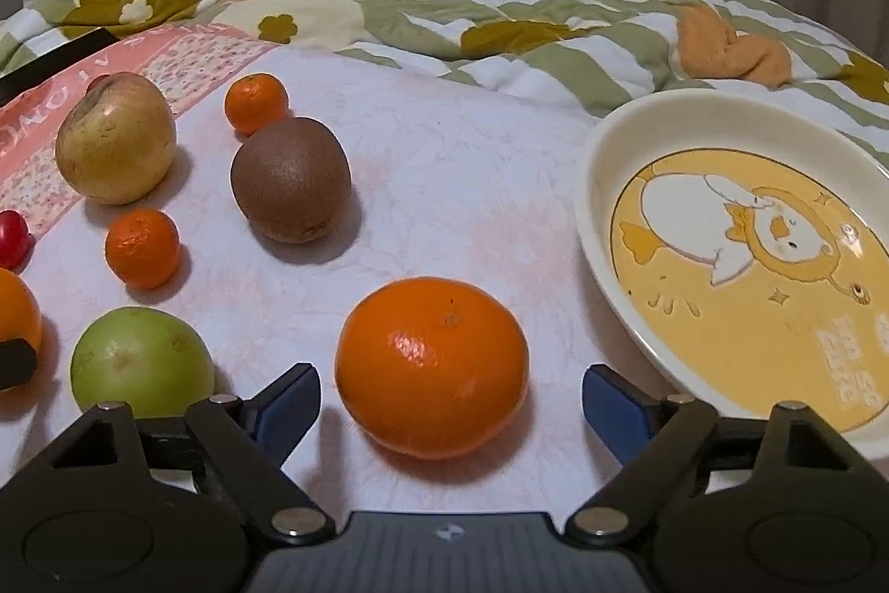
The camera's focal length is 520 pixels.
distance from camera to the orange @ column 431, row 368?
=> roughly 13.9 cm
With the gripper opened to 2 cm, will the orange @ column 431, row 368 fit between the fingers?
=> no
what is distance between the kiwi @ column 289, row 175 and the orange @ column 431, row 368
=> roughly 10.8 cm
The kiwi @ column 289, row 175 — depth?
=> roughly 20.2 cm
